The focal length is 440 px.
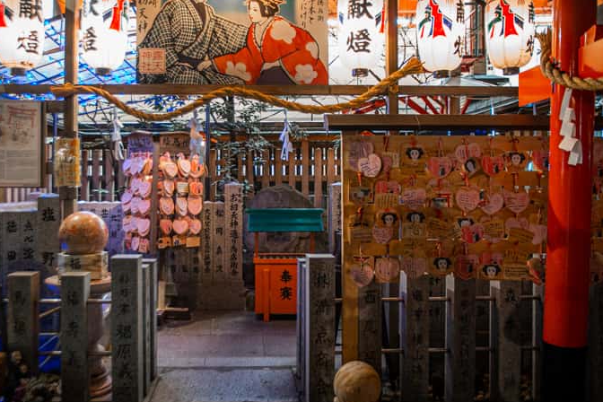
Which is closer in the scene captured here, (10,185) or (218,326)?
(10,185)

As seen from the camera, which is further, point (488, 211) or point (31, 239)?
point (31, 239)

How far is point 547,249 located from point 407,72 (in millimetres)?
2706

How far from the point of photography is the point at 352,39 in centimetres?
615

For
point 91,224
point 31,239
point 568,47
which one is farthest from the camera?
point 31,239

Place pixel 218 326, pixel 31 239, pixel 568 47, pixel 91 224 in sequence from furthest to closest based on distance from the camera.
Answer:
pixel 218 326, pixel 31 239, pixel 91 224, pixel 568 47

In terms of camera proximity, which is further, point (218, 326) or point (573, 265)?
point (218, 326)

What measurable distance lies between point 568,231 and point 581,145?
0.89 metres

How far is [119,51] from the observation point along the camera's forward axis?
6033 millimetres

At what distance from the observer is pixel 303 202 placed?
452 inches

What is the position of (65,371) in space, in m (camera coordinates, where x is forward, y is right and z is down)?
(4.90, -2.68, 1.93)

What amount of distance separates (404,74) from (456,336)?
3.35 m

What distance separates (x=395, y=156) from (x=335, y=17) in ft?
25.4

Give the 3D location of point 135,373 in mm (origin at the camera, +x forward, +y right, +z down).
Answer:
(4954, -1875, 1938)

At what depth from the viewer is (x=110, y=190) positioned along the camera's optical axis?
16981mm

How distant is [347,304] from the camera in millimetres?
5302

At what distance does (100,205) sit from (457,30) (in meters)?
8.20

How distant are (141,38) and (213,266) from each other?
613cm

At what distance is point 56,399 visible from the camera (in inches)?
201

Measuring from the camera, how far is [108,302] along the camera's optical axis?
5142mm

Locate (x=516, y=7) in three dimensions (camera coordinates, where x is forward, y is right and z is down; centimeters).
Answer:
(637, 298, -272)

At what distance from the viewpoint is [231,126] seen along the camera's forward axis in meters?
13.0

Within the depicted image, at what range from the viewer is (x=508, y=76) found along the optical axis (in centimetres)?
837
